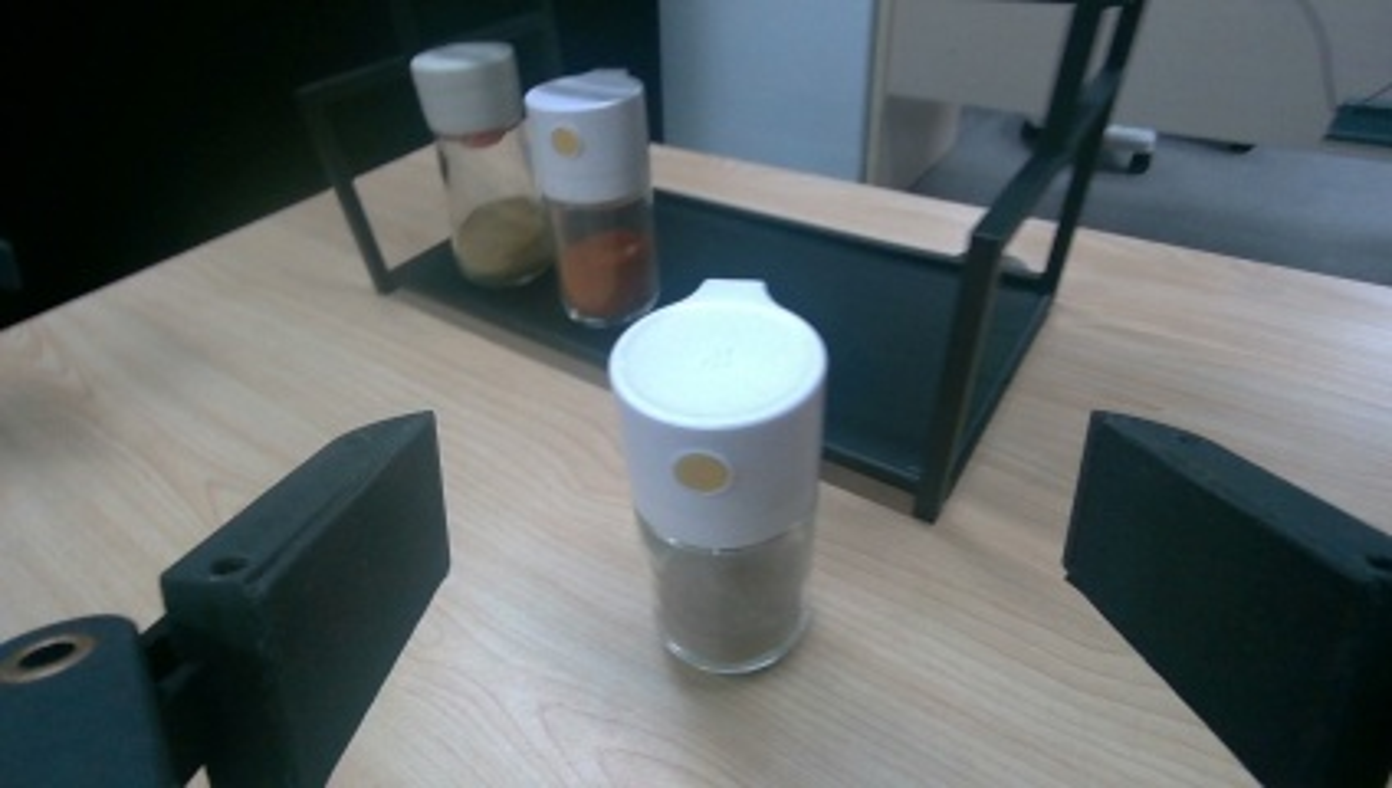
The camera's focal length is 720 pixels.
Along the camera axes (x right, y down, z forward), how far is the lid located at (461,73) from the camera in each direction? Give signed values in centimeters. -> -12.8, -17.7, 38.9
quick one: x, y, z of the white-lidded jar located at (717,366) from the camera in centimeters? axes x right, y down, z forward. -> 0.6, -0.8, 19.6
